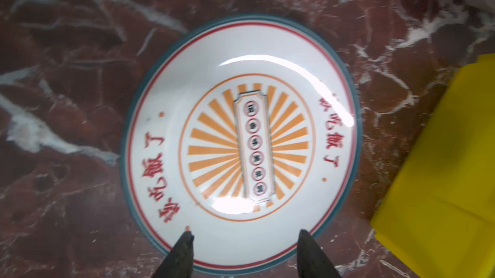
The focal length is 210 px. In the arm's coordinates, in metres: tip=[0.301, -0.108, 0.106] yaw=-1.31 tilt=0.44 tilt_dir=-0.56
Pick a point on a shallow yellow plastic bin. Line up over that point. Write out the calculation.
Shallow yellow plastic bin: at (466, 176)
Where the gripper would land: (208, 165)
Offset right in the picture ≈ 0.229 m
Offset up in the picture ≈ -0.018 m
Picture right, in the arm's axes = (cos(yaw), sin(yaw)) = (cos(-1.31), sin(-1.31)) = (0.258, -0.966)
Picture up, in the arm's axes = (-sin(yaw), cos(yaw)) = (0.966, 0.258)
Move = offset right * picture right + offset up * picture up = 0.229 * (0.258, -0.966) + (-0.018) * (0.966, 0.258) = (0.042, -0.226) m
Target = tip + move = (0.301, -0.108) + (0.042, -0.226) = (0.343, -0.334) m
Distance to move = sqrt(0.042^2 + (-0.226)^2) = 0.230 m
Lined up already (within 0.02 m)? 0.230 >= 0.02, so no
